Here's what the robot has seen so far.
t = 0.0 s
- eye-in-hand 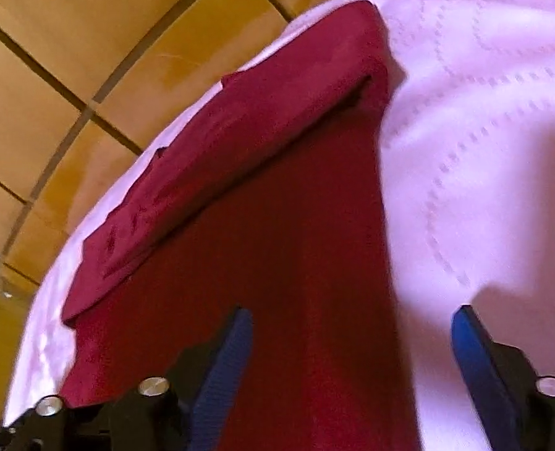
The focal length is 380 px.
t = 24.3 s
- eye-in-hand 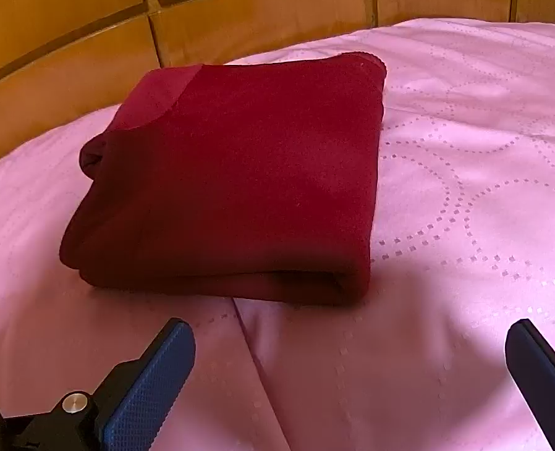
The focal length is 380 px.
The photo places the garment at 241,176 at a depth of 26cm.
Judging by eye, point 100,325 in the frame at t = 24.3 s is 23cm from the camera.
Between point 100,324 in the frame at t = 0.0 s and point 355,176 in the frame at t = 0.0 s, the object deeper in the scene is point 100,324 in the frame at t = 0.0 s.
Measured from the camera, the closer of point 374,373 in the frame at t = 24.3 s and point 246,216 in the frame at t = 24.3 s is point 374,373 in the frame at t = 24.3 s.
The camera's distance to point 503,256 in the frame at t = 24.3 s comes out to 20cm.
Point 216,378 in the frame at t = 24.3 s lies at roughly 18cm from the camera.
